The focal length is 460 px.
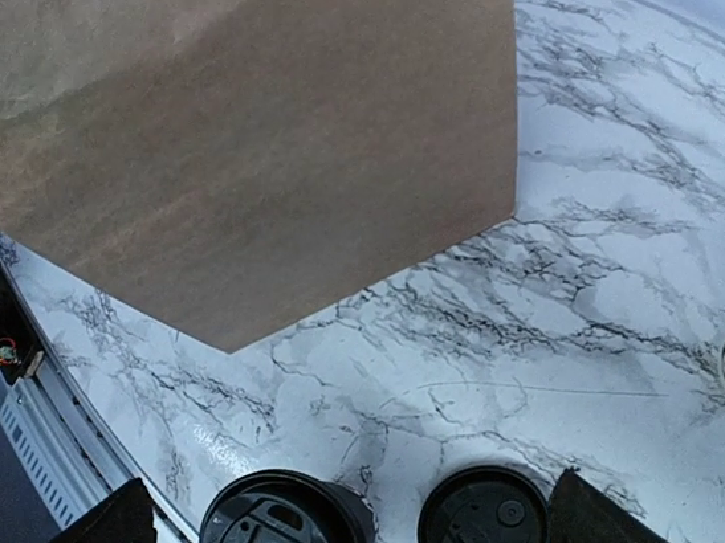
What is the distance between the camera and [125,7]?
11.4cm

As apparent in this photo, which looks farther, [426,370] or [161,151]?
[426,370]

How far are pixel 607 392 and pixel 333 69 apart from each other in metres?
0.271

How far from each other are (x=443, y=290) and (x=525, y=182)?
11.6cm

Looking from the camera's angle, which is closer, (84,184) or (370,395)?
(84,184)

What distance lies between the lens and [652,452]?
0.258 metres

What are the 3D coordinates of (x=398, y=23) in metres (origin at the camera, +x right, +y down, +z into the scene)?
(0.015, -0.102, 0.169)

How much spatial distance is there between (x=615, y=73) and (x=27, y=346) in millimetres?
690

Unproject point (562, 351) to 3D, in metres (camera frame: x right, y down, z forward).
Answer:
(0.142, 0.056, 0.301)

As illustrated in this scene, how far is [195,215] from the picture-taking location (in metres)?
0.212

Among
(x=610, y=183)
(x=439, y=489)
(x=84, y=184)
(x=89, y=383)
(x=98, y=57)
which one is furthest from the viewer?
(x=89, y=383)

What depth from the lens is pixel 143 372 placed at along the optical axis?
373mm

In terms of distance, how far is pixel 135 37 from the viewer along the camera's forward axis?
0.406ft

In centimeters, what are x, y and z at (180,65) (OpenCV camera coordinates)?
(-6.3, -7.3, 14.1)

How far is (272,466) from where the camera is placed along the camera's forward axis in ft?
1.038

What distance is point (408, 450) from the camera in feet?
0.987

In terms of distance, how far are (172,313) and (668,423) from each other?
349mm

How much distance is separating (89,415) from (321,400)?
24.1cm

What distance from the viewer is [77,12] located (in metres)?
0.107

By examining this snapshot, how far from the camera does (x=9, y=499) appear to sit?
356mm

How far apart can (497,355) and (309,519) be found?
7.22 inches

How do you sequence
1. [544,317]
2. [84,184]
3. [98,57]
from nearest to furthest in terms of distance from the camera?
[98,57] → [84,184] → [544,317]

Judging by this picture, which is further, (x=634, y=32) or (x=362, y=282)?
(x=634, y=32)
